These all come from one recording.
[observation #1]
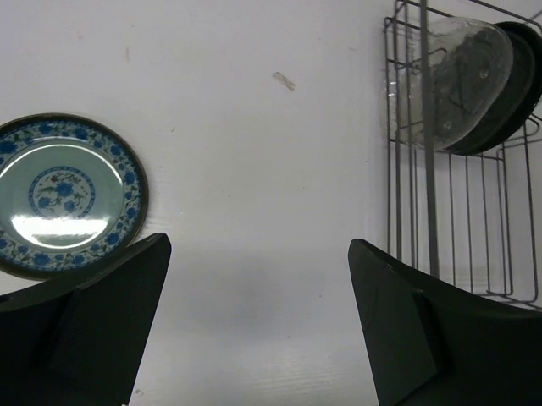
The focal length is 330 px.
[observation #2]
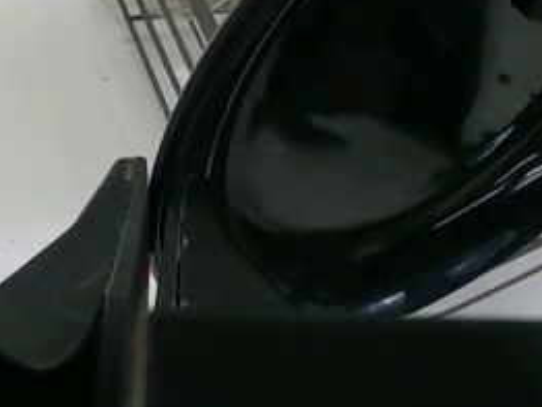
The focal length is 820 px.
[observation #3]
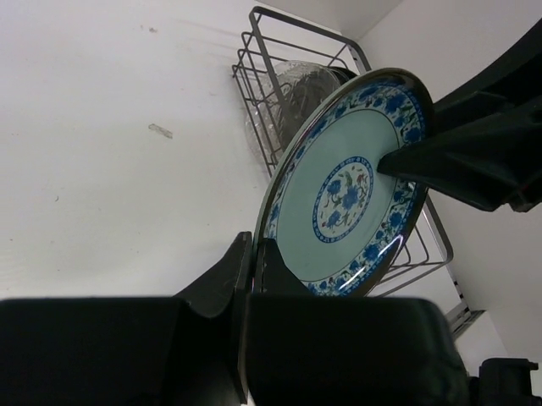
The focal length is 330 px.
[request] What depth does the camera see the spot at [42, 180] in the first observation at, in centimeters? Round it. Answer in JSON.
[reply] {"value_cm": 30}
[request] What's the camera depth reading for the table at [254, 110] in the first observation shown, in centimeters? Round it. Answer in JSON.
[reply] {"value_cm": 38}
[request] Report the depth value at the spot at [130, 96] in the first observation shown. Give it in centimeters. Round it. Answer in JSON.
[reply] {"value_cm": 34}
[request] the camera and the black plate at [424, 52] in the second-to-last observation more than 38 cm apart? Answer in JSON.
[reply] {"value": false}
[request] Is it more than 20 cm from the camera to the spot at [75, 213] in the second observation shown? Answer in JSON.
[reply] {"value": true}
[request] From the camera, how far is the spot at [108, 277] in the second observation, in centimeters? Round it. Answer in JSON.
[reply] {"value_cm": 9}
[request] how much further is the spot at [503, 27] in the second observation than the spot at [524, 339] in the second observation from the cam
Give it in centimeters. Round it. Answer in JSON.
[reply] {"value_cm": 15}
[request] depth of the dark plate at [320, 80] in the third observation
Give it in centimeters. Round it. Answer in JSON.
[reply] {"value_cm": 45}
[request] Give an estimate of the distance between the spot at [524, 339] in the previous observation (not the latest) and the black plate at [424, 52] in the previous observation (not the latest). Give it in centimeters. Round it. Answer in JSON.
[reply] {"value_cm": 15}
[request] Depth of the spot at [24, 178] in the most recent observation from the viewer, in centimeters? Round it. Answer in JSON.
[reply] {"value_cm": 31}
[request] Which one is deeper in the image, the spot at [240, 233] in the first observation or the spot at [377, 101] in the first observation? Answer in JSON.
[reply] {"value": "spot at [377, 101] in the first observation"}
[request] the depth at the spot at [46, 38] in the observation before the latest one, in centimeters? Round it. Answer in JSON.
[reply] {"value_cm": 44}
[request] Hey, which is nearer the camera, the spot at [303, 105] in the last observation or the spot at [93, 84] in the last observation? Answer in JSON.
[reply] {"value": "spot at [93, 84] in the last observation"}
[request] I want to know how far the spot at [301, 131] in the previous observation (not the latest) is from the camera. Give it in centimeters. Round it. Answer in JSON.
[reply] {"value_cm": 17}
